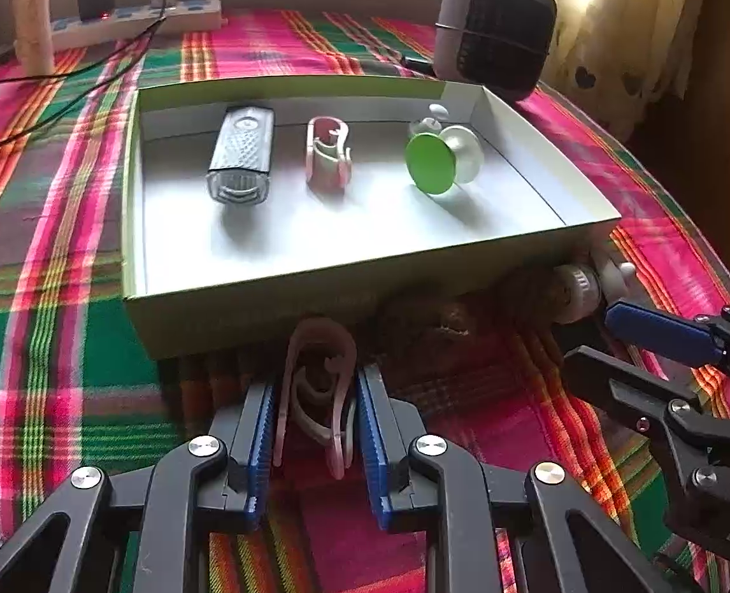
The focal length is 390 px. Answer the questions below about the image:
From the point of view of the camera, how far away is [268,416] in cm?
9.4

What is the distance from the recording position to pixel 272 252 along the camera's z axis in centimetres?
15.8

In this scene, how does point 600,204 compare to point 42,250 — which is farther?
point 600,204

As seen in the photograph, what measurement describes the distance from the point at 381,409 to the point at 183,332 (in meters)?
0.063

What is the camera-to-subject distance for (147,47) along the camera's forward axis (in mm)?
280

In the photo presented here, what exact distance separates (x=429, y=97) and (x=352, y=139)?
0.070 meters

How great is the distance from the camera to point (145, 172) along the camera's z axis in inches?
6.68

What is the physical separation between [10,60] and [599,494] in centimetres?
61.5

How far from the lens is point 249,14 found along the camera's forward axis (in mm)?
395

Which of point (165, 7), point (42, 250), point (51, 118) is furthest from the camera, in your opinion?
point (165, 7)

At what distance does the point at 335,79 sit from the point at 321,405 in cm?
18.6

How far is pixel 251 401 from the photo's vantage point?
96 mm

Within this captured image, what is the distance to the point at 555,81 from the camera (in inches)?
26.95

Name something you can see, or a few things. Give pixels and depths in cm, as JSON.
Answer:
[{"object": "shallow open box", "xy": [346, 278], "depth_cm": 12.0}, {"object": "green-capped white holder", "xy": [437, 162], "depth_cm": 19.3}, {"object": "bike light", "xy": [241, 151], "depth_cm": 15.9}, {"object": "pink clip", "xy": [327, 151], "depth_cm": 19.3}]

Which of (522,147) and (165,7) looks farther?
(165,7)

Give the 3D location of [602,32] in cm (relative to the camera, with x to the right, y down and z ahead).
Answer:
(50.5, -51.0, 55.0)

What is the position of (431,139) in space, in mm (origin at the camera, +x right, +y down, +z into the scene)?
(36, -79, 188)

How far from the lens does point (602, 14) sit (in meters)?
0.521
